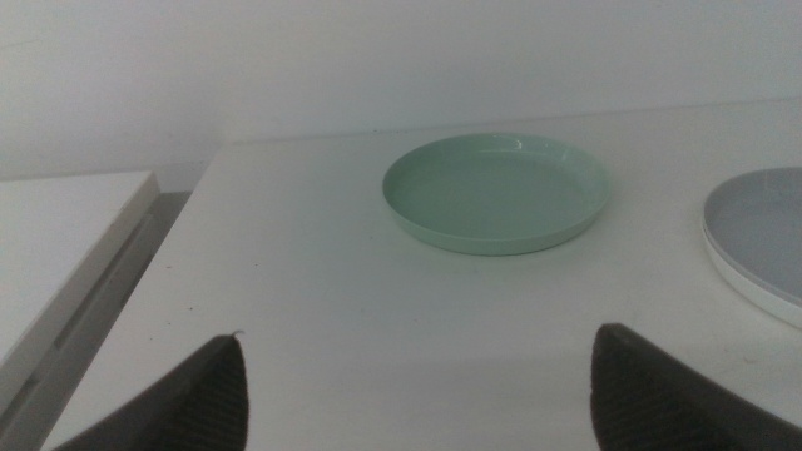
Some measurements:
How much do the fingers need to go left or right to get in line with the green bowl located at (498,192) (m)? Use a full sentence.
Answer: Taken left-right from the claw, the green bowl located at (498,192) is located 0.079m right.
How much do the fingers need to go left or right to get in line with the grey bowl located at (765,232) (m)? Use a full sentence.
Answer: Taken left-right from the claw, the grey bowl located at (765,232) is located 0.250m right.
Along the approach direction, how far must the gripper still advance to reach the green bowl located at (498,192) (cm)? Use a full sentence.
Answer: The approach-axis offset between the TCP and the green bowl located at (498,192) is 35.9cm.
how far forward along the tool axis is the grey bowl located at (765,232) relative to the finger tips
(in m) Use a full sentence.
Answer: To be level with the grey bowl located at (765,232), the gripper must still advance 0.265m.
